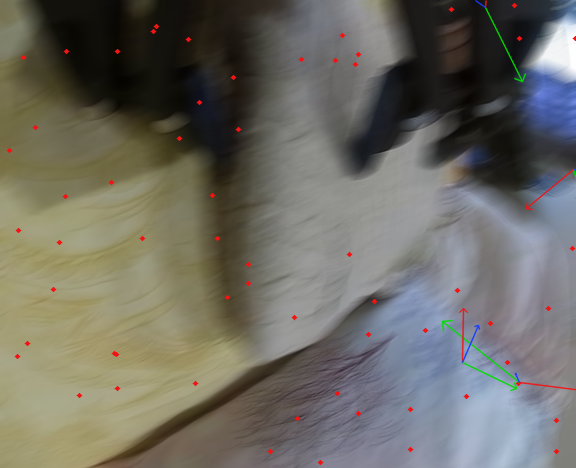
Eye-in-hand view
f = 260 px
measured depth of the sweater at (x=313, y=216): 10.7 cm.
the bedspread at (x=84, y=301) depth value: 8.4 cm.
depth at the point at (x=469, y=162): 90.9 cm.
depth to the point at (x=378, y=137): 8.8 cm.
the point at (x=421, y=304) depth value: 24.9 cm.
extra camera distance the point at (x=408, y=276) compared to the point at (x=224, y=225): 16.8 cm.
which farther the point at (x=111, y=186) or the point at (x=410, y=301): The point at (x=410, y=301).
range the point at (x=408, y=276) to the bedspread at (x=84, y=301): 31.1 cm.
